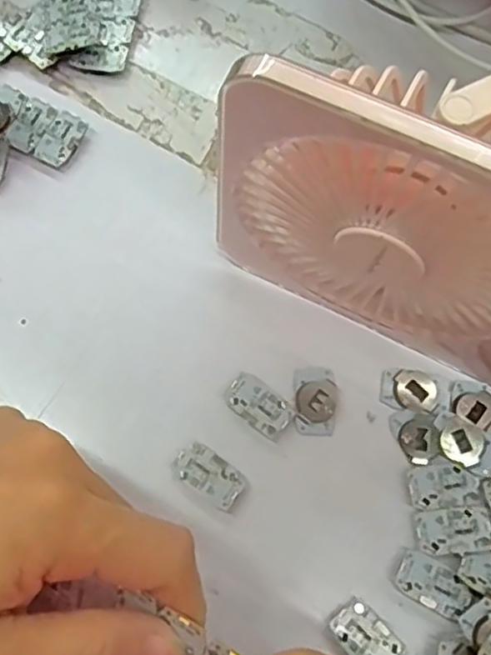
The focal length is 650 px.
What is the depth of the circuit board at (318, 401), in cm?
29.0
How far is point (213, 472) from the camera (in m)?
0.28
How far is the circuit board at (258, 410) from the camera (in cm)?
28.8
